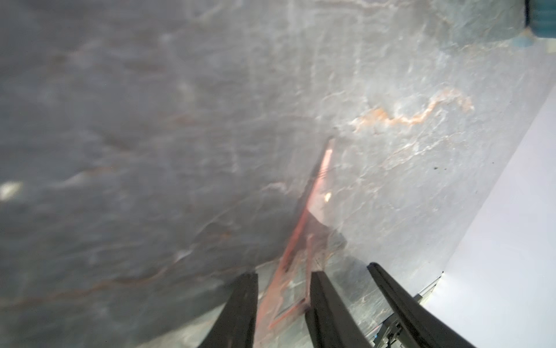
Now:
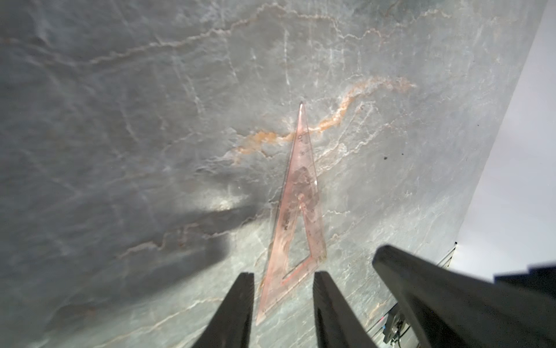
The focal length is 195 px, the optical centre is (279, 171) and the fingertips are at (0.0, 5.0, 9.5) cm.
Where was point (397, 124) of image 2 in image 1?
[452, 140]
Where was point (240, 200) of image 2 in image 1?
[345, 168]
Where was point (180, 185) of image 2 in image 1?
[320, 137]
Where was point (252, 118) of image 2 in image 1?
[380, 93]
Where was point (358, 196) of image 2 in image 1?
[409, 197]
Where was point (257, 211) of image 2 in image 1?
[350, 183]
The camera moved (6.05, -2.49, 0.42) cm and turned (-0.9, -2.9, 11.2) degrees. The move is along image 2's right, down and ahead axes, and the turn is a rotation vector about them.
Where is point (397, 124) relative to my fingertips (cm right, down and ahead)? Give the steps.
In image 1: (452, 140)
Lens distortion: small
Corrected for the turn = (452, 140) rotated by (0.9, 2.9, -11.2) degrees = (461, 100)
Shift in x = 461 − 397 = 64 px
Pixels from centre = 461 − 279 = 182 px
Depth = (focal length × move right − pixels from centre × move ahead) ÷ shift = (195 × 6.05 − 182 × 0.42) ÷ 64 = (1179.75 − 76.44) ÷ 64 = 1103.31 ÷ 64 = 17.2 cm
Right of the camera ≈ 10.4 cm
Down from the camera ≈ -3.9 cm
From the fingertips = (right, down, depth) − fingertips = (10.4, -3.9, 17.2) − (0.0, 5.0, 9.5) = (10.4, -8.9, 7.7) cm
Would closing now pinch that exact spot? no
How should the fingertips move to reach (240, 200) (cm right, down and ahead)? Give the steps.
In image 1: (345, 168)
Lens distortion: small
Corrected for the turn = (345, 168) rotated by (0.9, 2.9, -11.2) degrees = (354, 151)
Shift in x = 354 − 240 = 114 px
Pixels from centre = 354 − 279 = 75 px
Depth = (focal length × move right − pixels from centre × move ahead) ÷ shift = (195 × 6.05 − 75 × 0.42) ÷ 114 = (1179.75 − 31.5) ÷ 114 = 1148.25 ÷ 114 = 10.1 cm
Right of the camera = (x − centre x) × depth ÷ focal length = (240 − 279) × 10.1 ÷ 195 = -2.0 cm
Down from the camera = (y − centre y) × depth ÷ focal length = (200 − 171) × 10.1 ÷ 195 = 1.5 cm
From the fingertips = (right, down, depth) − fingertips = (-2.0, 1.5, 10.1) − (0.0, 5.0, 9.5) = (-2.0, -3.5, 0.6) cm
Would closing now pinch that exact spot? no
